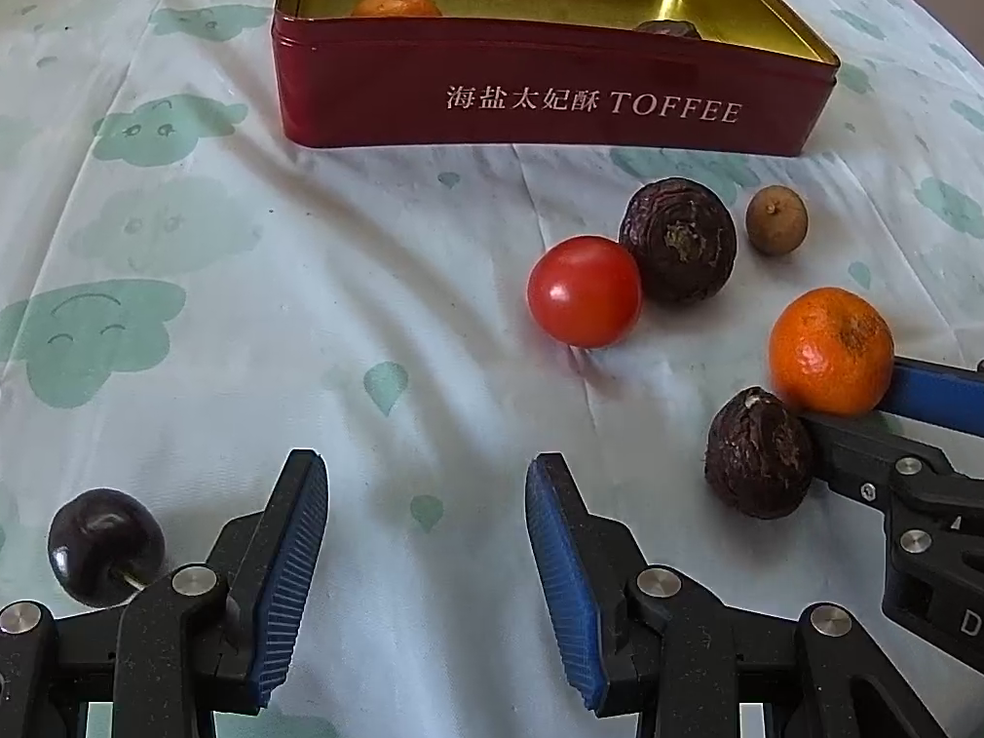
How wide does the hand have to open to take the tomato (inches)?
roughly 1.2 inches
Depth reading at the dark wrinkled fruit @ (758, 445) (inches)?
roughly 5.0 inches
